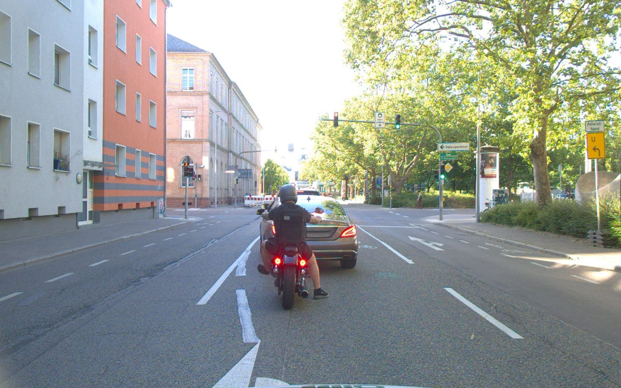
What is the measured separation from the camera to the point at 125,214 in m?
24.8

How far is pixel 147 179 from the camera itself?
27614mm

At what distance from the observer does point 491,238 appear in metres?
19.5

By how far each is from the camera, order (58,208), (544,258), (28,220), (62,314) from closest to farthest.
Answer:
(62,314) < (544,258) < (28,220) < (58,208)

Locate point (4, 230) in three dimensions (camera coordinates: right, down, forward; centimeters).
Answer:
(-883, 107, 1482)

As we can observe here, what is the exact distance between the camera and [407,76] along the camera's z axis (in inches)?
1041

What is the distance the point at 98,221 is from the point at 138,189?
15.1 feet

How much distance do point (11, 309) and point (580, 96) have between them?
20.9m

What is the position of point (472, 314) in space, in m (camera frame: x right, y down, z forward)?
(2.04, 1.53, 6.80)

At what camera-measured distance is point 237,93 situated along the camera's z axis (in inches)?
2563

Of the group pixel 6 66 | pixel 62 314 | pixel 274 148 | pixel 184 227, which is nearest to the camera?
pixel 62 314

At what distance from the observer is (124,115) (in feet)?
79.7

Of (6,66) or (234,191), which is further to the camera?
(234,191)

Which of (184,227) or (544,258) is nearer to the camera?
(544,258)

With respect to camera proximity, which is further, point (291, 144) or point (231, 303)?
point (291, 144)

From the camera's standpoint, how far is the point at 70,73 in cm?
1872

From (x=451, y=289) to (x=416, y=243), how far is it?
771 cm

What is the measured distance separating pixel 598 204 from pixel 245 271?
37.6 feet

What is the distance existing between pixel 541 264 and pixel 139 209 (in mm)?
20697

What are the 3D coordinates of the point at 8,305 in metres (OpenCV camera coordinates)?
(-4.36, 1.55, 7.40)

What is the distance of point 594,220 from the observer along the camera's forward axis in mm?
15686

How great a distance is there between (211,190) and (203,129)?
5538mm

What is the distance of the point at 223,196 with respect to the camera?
5726cm
